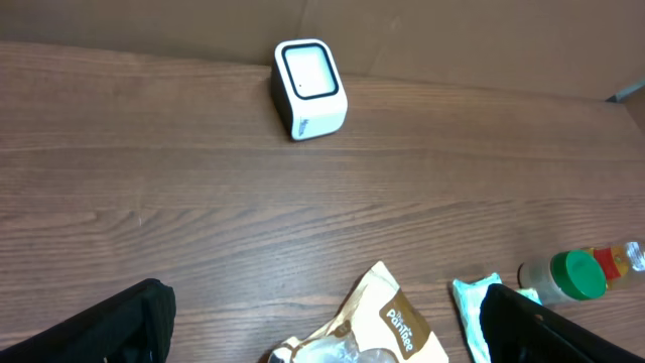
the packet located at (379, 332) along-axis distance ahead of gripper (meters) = 0.195
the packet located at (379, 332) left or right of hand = right
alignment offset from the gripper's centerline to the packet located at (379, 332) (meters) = right 0.065, down 0.254
